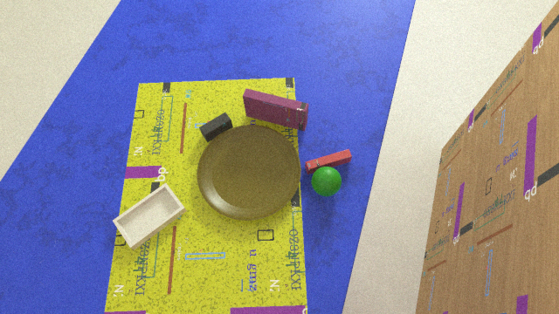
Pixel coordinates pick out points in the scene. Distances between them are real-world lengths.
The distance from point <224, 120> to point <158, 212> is 7.4 inches.
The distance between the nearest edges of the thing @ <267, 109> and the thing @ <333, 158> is 2.6 inches.
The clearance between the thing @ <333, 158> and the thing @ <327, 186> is 0.2 inches.
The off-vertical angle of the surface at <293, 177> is 61°.
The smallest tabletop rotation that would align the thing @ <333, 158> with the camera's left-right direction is 18°.
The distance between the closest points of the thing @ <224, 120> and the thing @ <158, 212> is 4.0 inches.
